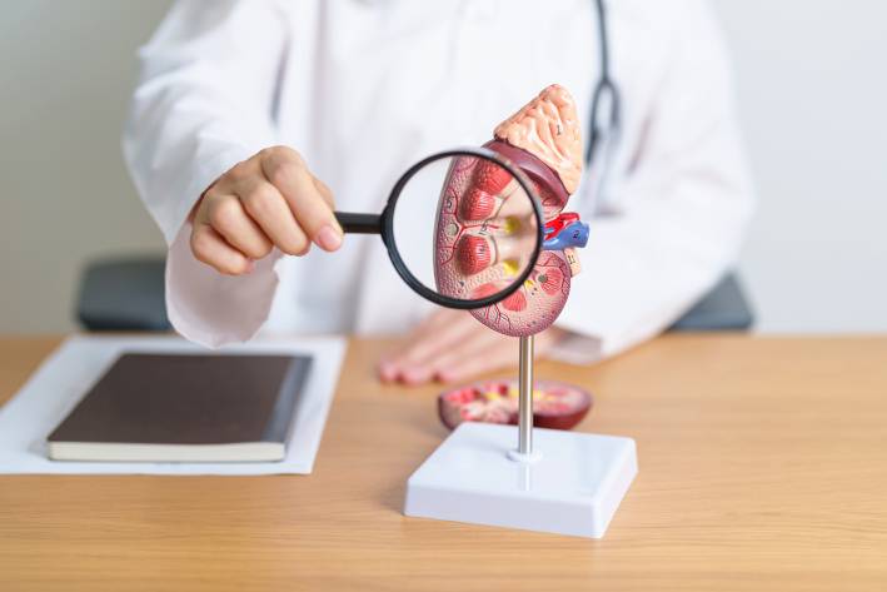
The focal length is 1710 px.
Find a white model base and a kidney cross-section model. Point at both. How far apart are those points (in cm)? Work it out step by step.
White model base: pixel (524, 487), depth ≈ 100.2 cm
Kidney cross-section model: pixel (507, 208), depth ≈ 95.6 cm
Gap across the image ≈ 16.1 cm
Depth gap = 100.2 − 95.6 = 4.6 cm
Distance = √(gap across the image² + depth gap²) = √(16.1² + 4.6²) = 16.7 cm
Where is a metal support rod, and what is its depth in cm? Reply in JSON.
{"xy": [526, 397], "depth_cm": 103.5}
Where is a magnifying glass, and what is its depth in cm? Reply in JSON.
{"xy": [458, 228], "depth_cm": 98.3}
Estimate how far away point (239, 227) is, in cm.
100.7
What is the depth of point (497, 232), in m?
0.967
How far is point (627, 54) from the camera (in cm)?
150.7
